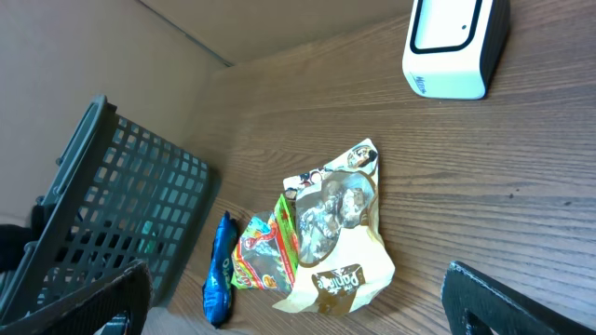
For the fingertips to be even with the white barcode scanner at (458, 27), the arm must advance 28 cm.
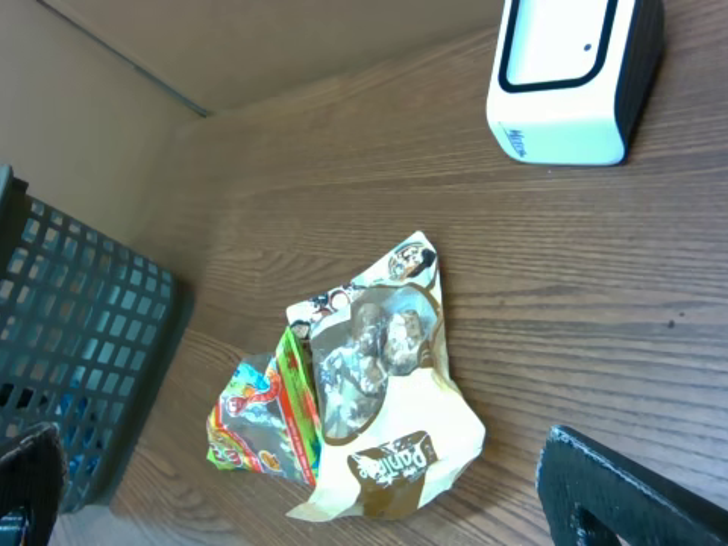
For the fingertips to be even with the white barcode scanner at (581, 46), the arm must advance 27 cm.
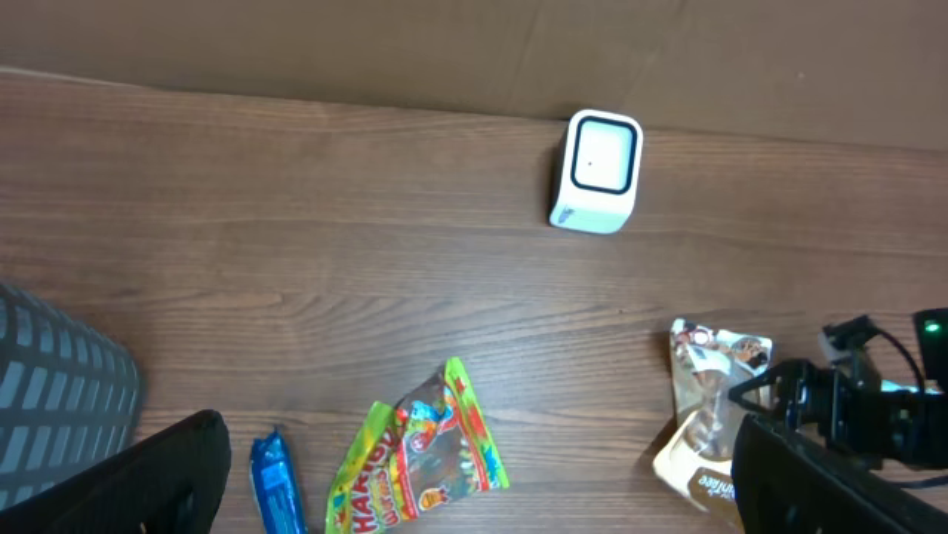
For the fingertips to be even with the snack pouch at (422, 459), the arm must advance 25 cm.
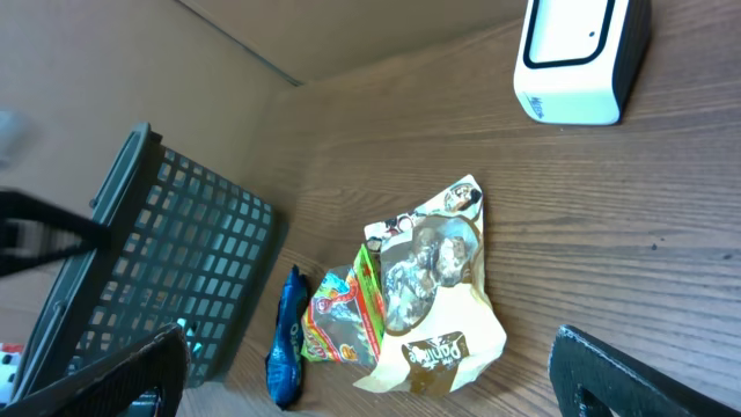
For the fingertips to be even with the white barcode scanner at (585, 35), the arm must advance 27 cm.
